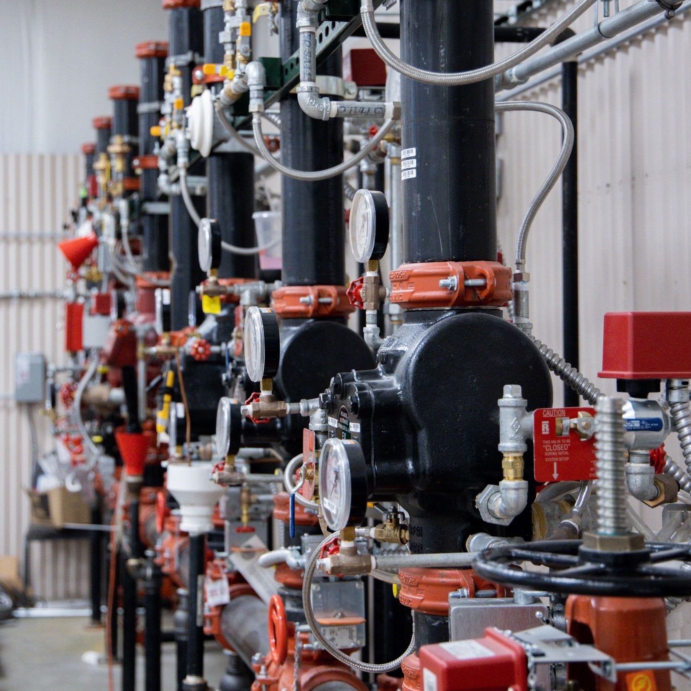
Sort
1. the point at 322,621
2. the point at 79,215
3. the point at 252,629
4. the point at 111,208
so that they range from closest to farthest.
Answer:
1. the point at 322,621
2. the point at 252,629
3. the point at 111,208
4. the point at 79,215

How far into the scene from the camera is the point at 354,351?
90.7 inches

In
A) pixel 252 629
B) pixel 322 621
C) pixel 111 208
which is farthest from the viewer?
pixel 111 208

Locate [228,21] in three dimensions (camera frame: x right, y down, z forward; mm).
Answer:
(-304, -845, 2599)

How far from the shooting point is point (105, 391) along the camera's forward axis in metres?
5.32

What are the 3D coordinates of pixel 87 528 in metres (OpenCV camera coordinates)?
(-1.83, 1.30, 7.07)

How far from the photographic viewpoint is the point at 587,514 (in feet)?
5.00

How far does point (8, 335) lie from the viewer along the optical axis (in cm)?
747

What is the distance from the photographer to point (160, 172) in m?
4.52

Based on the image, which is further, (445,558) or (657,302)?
(657,302)

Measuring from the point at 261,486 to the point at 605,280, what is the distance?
132 centimetres

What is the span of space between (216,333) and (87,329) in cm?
303

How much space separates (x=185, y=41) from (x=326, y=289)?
2061mm

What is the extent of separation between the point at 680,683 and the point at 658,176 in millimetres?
1212

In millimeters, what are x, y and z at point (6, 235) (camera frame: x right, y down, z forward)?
(-2553, -830, 7502)

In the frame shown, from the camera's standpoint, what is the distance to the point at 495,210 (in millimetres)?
1664

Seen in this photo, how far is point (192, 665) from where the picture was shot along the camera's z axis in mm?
3250

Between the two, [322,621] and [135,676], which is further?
[135,676]

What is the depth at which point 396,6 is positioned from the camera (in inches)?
147

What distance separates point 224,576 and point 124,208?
8.31 ft

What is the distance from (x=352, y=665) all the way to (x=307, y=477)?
0.32 meters

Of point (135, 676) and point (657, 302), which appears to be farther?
point (135, 676)

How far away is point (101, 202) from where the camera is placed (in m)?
6.15
